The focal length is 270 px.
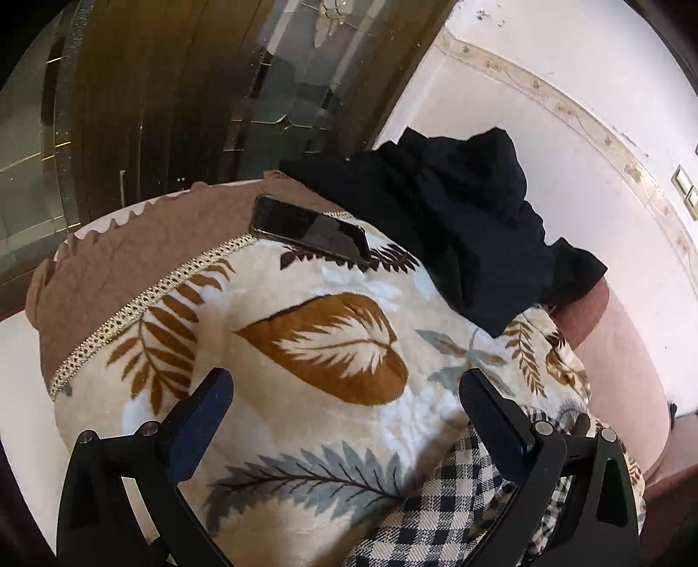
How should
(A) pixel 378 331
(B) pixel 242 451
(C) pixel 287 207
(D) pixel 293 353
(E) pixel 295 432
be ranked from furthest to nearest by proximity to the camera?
(C) pixel 287 207
(A) pixel 378 331
(D) pixel 293 353
(E) pixel 295 432
(B) pixel 242 451

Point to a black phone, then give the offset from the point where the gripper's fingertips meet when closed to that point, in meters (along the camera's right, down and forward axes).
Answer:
(309, 233), offset (-0.048, -0.108, 0.197)

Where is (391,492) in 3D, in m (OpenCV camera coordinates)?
(0.035, 0.158, 0.168)

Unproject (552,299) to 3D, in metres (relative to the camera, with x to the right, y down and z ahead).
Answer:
(0.459, 0.017, 0.477)

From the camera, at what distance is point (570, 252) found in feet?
1.703

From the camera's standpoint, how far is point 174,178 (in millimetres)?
566

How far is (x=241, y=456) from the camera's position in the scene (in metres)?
0.148

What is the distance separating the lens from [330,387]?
0.694 ft

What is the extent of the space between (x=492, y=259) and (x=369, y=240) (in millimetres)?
186

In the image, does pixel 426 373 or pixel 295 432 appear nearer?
pixel 295 432

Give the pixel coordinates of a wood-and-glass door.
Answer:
[196, 87]

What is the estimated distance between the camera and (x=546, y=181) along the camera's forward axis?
2.115 ft

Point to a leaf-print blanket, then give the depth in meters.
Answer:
(304,339), 0.231 meters

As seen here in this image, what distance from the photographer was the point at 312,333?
0.237 meters

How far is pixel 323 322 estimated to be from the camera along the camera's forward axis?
24.7 centimetres

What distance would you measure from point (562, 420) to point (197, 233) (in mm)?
645

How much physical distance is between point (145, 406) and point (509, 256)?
46.6cm

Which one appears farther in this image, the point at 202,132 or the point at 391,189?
the point at 202,132

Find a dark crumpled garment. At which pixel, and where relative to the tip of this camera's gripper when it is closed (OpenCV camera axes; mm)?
[462,217], offset (176, -149, 245)

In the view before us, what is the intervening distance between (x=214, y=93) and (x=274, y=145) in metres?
0.277

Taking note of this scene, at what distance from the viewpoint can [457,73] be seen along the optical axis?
27.52 inches
